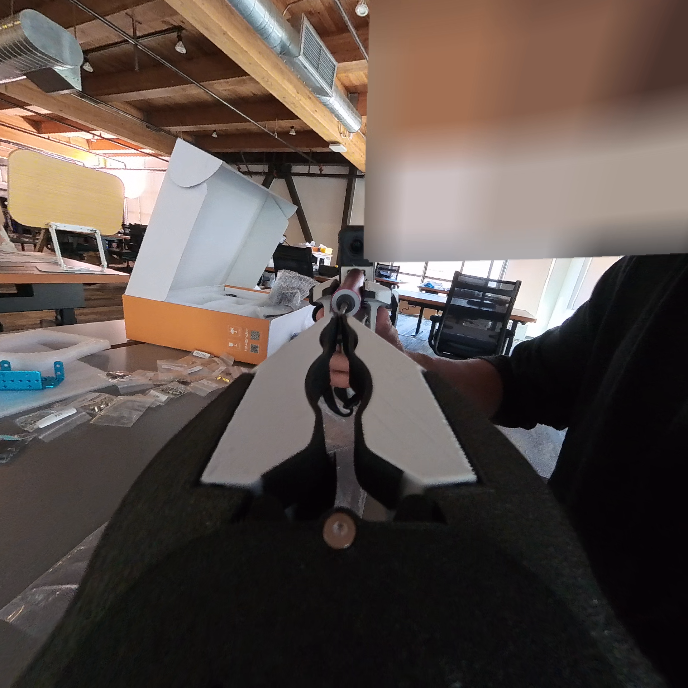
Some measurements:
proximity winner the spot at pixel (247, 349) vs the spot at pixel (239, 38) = spot at pixel (247, 349)
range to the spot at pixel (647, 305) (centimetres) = 22.9
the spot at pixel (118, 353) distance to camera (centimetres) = 48.6
